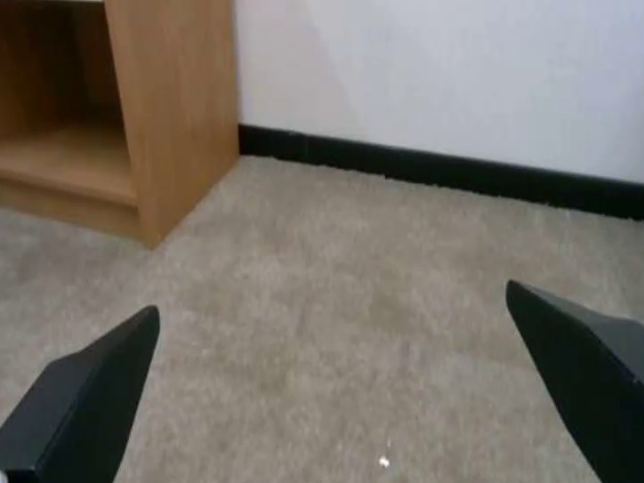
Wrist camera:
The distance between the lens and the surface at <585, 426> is 9.9 cm.
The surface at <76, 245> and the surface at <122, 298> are 15.7 cm apart.
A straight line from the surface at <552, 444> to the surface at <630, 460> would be 41.3 cm long.
